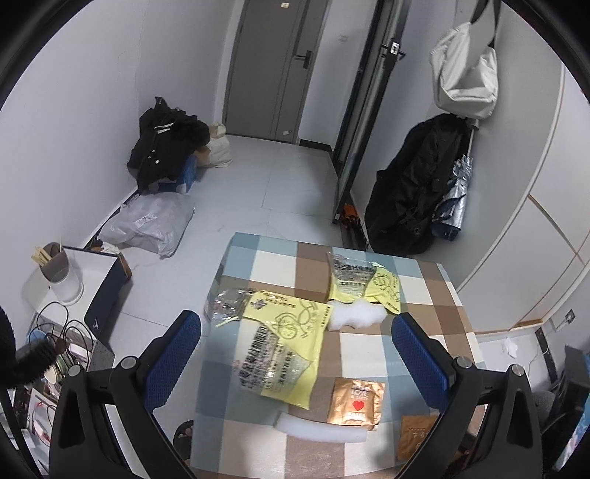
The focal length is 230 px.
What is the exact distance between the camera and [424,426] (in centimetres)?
18.4

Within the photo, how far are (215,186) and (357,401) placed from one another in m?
1.353

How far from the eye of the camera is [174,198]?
36.76 inches

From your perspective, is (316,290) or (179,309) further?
(179,309)

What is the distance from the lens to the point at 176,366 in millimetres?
76

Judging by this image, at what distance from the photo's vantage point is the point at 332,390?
0.219m

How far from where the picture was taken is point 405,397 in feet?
0.717

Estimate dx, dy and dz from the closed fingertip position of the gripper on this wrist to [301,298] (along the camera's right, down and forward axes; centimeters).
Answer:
(1.1, 2.9, 17.5)

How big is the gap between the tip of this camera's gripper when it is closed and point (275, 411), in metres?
0.143

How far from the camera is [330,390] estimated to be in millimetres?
219

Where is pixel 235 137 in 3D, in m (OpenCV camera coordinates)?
(-0.620, -1.193, 2.122)

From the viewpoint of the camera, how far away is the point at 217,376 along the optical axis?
20.4 centimetres

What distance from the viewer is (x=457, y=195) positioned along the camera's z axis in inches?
16.59

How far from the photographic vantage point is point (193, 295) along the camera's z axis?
28.82 inches

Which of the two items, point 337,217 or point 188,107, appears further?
point 188,107

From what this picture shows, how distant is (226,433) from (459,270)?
583 mm

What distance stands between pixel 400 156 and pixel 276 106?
1.934 metres

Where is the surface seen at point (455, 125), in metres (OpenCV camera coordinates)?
(0.412, -0.322, 0.405)

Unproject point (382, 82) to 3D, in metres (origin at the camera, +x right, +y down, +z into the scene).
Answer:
(0.372, -0.709, 0.703)

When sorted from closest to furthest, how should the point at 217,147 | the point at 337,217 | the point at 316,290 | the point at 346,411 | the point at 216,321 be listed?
the point at 346,411, the point at 216,321, the point at 316,290, the point at 337,217, the point at 217,147

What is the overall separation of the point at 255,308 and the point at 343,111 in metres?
2.391

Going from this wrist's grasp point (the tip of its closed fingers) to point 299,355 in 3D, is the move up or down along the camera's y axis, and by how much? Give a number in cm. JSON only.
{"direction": "down", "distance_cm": 7.8}

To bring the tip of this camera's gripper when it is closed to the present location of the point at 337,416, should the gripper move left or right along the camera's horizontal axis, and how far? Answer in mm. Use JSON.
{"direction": "right", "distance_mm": 47}

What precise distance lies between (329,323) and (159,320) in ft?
2.028

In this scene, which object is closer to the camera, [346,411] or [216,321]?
[346,411]

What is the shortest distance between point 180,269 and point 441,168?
91.4 cm

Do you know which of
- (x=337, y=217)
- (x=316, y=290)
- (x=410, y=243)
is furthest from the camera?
(x=337, y=217)
